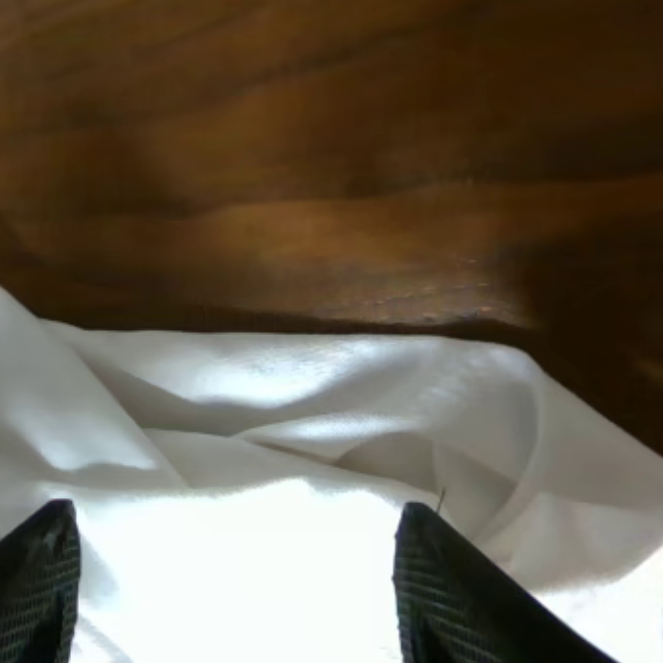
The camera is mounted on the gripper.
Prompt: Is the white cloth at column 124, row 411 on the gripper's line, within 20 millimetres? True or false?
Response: false

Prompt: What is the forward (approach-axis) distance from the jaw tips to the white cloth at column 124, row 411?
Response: 65 millimetres

